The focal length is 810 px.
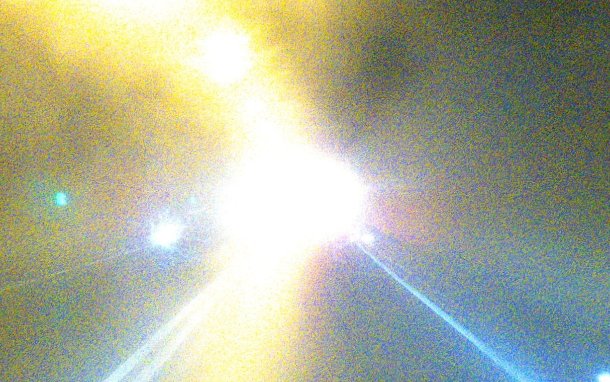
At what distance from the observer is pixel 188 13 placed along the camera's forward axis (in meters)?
16.4

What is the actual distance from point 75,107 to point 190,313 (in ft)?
44.1

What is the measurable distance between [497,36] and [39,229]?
1217 centimetres

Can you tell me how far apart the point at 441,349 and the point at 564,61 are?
4.96m

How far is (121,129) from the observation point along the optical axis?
28.5 m

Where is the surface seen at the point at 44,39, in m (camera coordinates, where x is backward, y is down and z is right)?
(-17.37, -3.06, -5.53)

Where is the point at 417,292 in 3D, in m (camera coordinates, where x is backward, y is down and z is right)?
(-13.80, 1.64, 1.92)

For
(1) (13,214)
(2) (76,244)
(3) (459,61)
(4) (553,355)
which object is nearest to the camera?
(4) (553,355)

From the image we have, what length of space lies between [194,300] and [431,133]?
12712 millimetres

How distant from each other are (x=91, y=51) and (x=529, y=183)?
10600 millimetres

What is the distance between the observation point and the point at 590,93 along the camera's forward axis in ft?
34.4

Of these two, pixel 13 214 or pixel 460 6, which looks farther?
pixel 13 214

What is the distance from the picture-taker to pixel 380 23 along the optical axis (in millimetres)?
17220

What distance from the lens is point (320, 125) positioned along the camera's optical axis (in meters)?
42.1

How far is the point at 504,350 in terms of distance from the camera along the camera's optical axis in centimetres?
839

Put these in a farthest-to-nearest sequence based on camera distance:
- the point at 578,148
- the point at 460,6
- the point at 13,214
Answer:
the point at 13,214 > the point at 460,6 > the point at 578,148

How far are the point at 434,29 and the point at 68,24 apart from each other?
25.0 feet

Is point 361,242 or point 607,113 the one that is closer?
point 607,113

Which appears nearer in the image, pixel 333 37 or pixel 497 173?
pixel 497 173

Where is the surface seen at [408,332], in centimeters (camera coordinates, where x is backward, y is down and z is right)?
(-975, 163, 124)

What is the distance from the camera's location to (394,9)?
52.4 feet

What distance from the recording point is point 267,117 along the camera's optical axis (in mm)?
35987

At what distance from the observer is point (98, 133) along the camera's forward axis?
26007 millimetres
